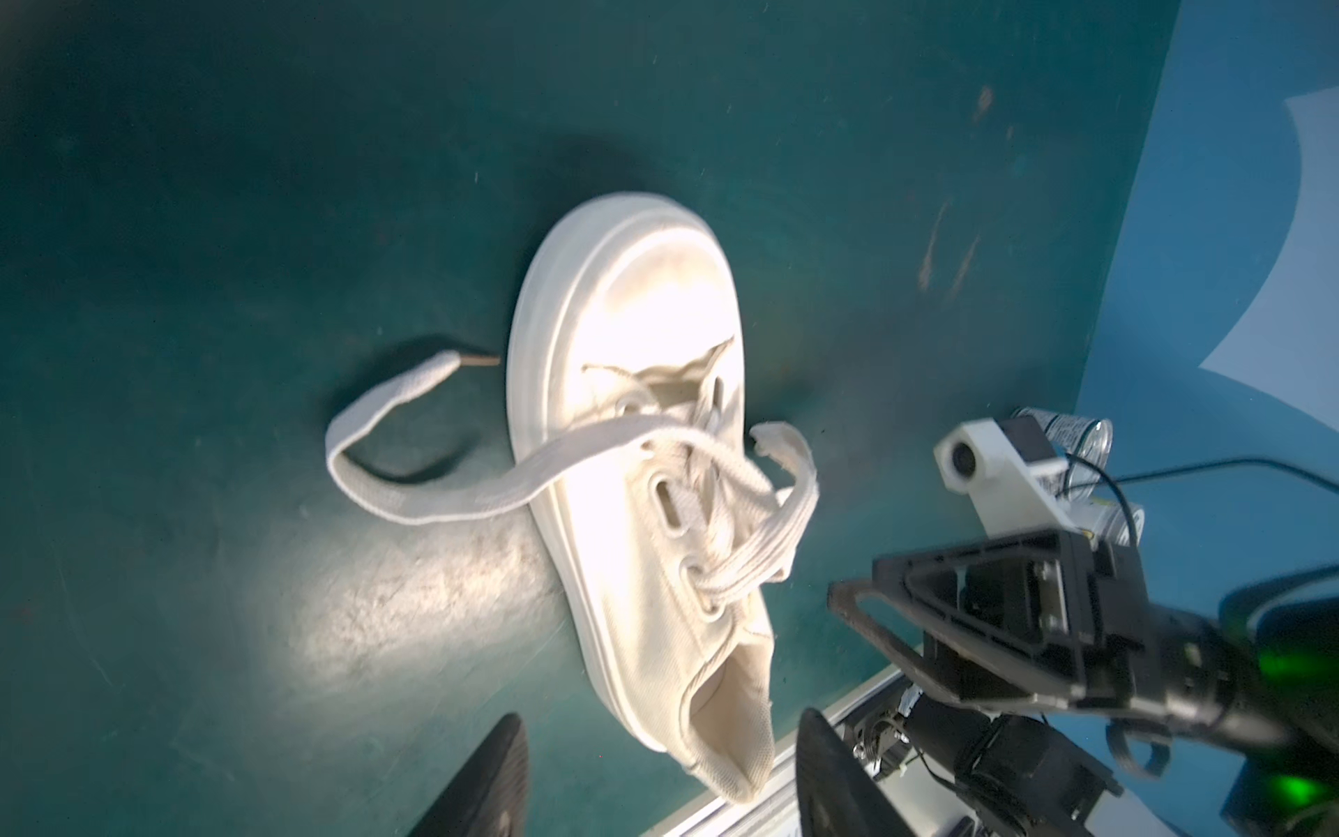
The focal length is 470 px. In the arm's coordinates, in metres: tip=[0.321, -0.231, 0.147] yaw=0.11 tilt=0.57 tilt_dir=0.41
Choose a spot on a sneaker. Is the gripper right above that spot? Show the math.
Sneaker: pixel (667, 524)
Spot straight below the gripper: (494, 487)
Error right in the picture ≈ 0.048 m
Error up in the picture ≈ -0.002 m
Picture right, in the arm's axes = (cos(yaw), sin(yaw)) = (cos(0.11), sin(0.11)) = (0.994, 0.110)
Picture up, in the arm's axes = (-sin(yaw), cos(yaw)) = (-0.110, 0.994)
Move = error right * picture right + error up * picture up = 0.048 * (0.994, 0.110) + (-0.002) * (-0.110, 0.994) = (0.048, 0.003) m
Target = tip + move = (0.321, -0.231) + (0.048, 0.003) = (0.369, -0.228) m
Distance to move = sqrt(0.048^2 + 0.003^2) = 0.048 m
Lined up (within 0.02 m)? 0.048 >= 0.02, so no
